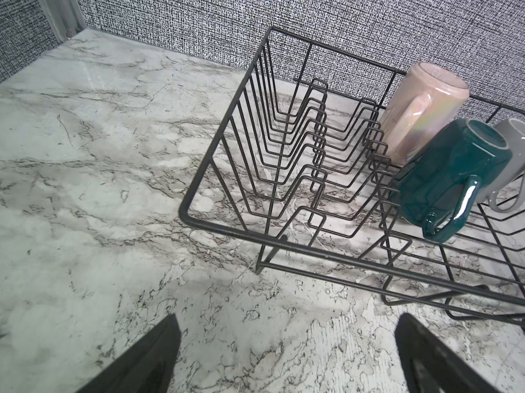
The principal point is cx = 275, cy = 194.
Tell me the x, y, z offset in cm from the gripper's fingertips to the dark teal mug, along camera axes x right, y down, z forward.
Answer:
18.6, -9.5, 13.3
